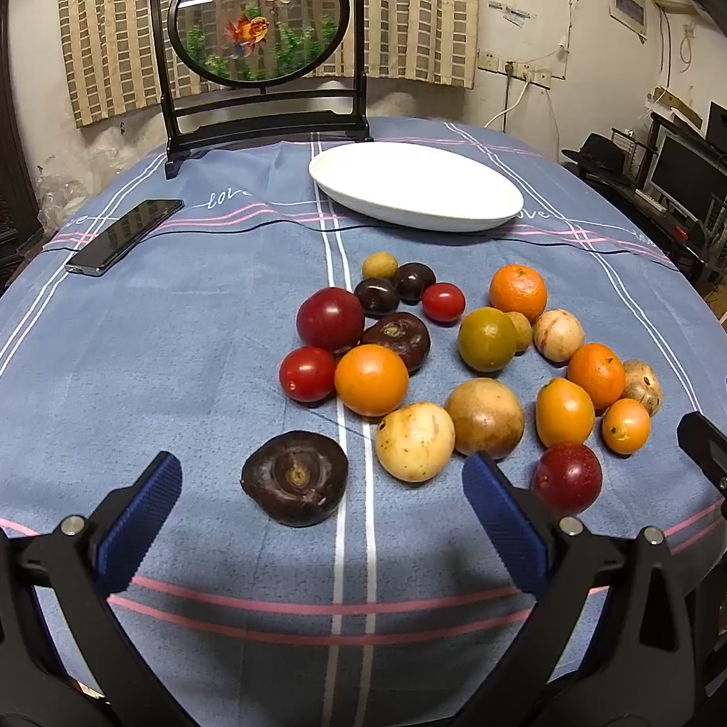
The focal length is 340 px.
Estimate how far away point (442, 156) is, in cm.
41.6
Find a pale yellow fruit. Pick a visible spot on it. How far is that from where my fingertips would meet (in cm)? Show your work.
Where the fingertips would meet: at (320, 444), depth ≈ 13.1 cm
Pale yellow fruit: at (415, 438), depth ≈ 14.3 cm
Forward = object depth - fingertip depth = 14.3 - 13.1 = 1.2 cm
Right of the fingertips ≈ 4.2 cm
Down from the fingertips ≈ 0.2 cm
Total distance = √(forward² + right² + down²) = √(1.2² + 4.2² + 0.2²) = 4.4 cm
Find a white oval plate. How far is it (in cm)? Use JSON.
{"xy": [412, 185], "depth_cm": 38.4}
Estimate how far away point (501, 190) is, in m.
0.35
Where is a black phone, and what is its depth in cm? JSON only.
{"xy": [108, 248], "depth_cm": 31.4}
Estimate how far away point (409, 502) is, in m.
0.15
